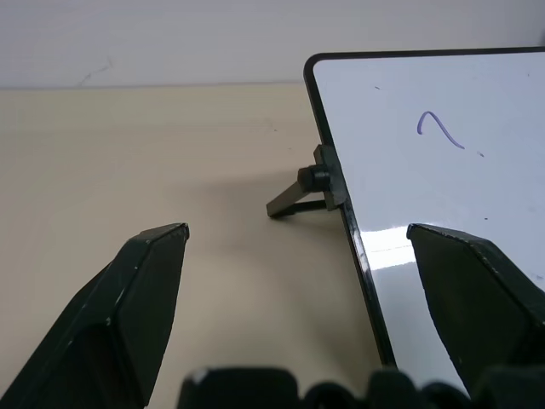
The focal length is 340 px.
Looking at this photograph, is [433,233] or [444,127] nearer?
[433,233]

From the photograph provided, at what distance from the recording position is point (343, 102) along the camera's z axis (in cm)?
17.1

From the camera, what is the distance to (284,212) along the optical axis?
254 mm

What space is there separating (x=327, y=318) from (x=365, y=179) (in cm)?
10.3

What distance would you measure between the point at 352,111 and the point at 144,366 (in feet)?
0.480

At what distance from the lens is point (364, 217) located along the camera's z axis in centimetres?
15.0

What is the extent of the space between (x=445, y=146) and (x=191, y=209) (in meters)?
0.179

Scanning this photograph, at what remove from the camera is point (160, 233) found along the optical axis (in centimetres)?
8.6

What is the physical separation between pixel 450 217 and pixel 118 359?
0.486ft

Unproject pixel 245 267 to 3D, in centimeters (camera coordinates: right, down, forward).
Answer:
(-1.8, 4.2, 23.2)

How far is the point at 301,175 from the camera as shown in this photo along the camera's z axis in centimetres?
15.2

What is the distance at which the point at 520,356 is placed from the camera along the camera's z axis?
61 millimetres

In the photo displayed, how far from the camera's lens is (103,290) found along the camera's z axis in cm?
6.3

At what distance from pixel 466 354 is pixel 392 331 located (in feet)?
0.197

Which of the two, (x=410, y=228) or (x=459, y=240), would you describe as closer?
(x=459, y=240)

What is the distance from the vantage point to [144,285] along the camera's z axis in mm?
69

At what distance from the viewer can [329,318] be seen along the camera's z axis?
0.707ft

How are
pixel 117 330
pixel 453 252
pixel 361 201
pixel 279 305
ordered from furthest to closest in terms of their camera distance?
pixel 279 305 → pixel 361 201 → pixel 453 252 → pixel 117 330

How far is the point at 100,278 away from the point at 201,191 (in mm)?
209

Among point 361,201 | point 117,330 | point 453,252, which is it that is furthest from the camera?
point 361,201

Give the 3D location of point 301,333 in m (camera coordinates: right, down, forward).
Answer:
(0.018, 0.079, 0.208)

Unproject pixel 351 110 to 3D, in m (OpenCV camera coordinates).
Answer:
(0.040, -0.049, 0.170)

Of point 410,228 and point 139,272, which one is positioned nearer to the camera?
point 139,272
